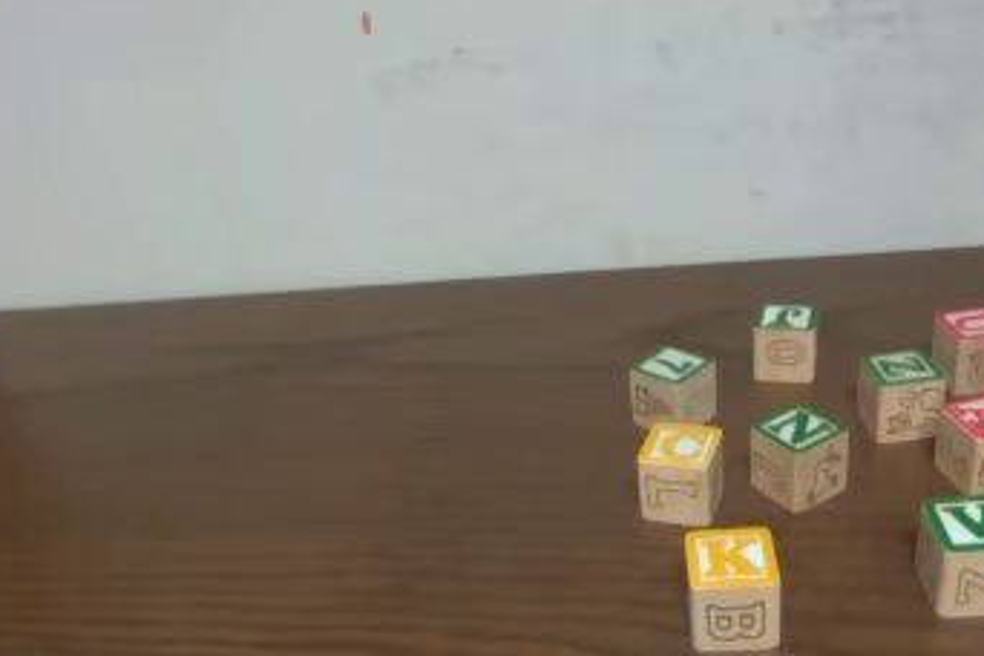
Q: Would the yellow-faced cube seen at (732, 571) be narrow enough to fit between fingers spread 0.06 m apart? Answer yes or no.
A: yes
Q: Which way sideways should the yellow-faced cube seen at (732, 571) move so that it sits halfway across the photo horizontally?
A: left
